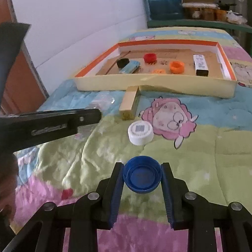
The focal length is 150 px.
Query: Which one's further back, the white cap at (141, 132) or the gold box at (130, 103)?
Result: gold box
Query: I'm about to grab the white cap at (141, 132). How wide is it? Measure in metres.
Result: 0.029
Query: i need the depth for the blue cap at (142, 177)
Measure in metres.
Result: 0.111
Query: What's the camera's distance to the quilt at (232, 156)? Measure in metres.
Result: 0.144
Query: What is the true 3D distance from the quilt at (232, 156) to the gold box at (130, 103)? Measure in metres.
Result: 0.147
